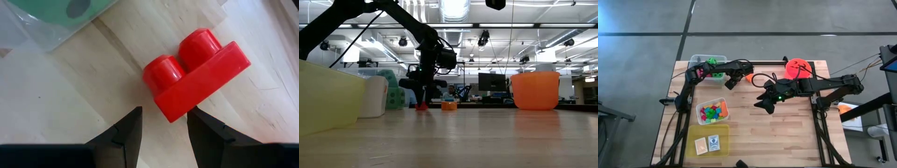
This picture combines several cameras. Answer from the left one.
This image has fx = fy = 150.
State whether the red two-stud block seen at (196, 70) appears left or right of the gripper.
right

